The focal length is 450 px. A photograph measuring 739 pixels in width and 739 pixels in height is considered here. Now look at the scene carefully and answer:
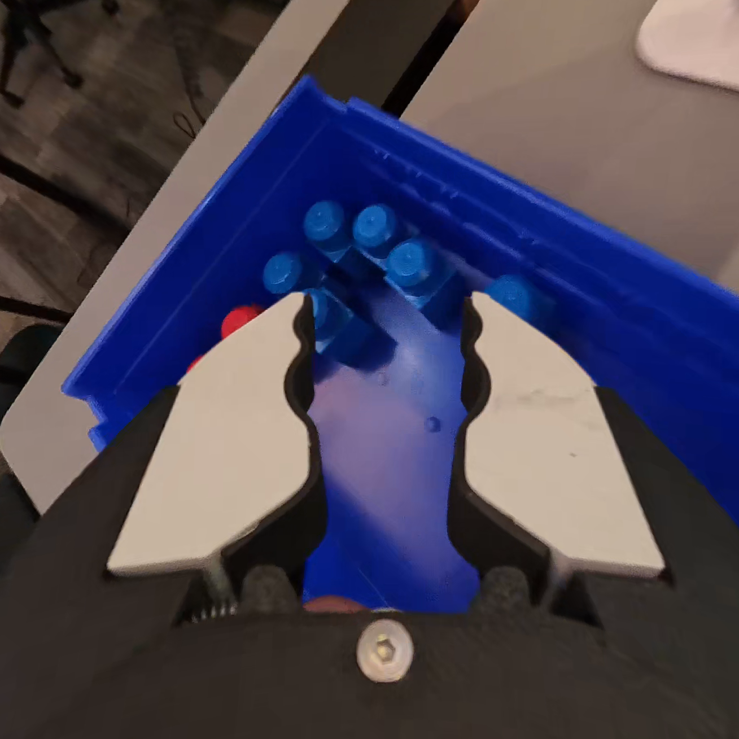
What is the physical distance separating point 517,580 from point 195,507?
0.047 metres

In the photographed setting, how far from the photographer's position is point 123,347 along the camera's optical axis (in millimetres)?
259

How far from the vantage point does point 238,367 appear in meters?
0.097

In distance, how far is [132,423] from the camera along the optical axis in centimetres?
8.6

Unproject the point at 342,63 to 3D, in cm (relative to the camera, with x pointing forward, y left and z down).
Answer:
(35.4, 2.2, -25.4)

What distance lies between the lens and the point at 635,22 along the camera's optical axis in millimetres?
265

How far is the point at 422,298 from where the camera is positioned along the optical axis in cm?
24.5

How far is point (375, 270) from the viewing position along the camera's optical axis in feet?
1.001

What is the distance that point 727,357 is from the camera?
0.530ft

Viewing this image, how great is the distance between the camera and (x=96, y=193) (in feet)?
5.717

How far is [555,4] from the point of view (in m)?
0.289

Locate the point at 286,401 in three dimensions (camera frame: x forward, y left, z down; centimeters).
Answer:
(8.9, 1.6, 0.5)

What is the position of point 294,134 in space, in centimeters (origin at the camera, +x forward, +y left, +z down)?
(23.9, 4.0, -13.0)

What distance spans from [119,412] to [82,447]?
0.156m
